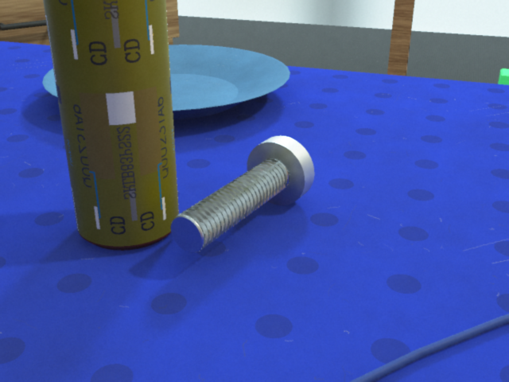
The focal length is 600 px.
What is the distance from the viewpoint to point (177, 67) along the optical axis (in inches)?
23.09

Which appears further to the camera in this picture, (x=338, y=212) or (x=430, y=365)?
(x=338, y=212)

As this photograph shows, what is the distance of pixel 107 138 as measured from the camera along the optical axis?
26.8 centimetres

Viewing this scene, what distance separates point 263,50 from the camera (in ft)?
13.47

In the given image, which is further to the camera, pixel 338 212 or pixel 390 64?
pixel 390 64

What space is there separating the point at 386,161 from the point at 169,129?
0.17 metres

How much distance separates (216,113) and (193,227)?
0.23m

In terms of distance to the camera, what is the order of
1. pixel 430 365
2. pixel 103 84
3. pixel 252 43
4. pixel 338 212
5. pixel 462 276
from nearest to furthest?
pixel 430 365, pixel 103 84, pixel 462 276, pixel 338 212, pixel 252 43

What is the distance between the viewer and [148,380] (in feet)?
0.72

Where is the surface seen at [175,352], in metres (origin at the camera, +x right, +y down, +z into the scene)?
(-0.031, 0.063, 0.233)

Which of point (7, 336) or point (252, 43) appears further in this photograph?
point (252, 43)

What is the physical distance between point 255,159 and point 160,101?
3.21 inches

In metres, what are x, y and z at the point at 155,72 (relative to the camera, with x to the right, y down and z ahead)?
(-0.044, -0.053, 0.267)

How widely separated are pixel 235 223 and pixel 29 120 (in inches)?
10.00

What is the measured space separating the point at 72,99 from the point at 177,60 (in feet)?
1.12

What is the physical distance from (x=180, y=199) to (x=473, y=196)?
17.3cm

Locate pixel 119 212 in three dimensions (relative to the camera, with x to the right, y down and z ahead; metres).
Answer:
(-0.064, 0.010, 0.285)

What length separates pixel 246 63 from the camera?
1.874 feet

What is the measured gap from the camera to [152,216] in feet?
0.96

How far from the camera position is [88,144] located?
0.890 feet

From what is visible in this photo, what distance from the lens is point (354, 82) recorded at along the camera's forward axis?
0.57 metres

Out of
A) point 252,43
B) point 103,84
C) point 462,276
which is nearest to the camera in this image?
point 103,84

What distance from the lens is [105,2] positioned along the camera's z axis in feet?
0.80
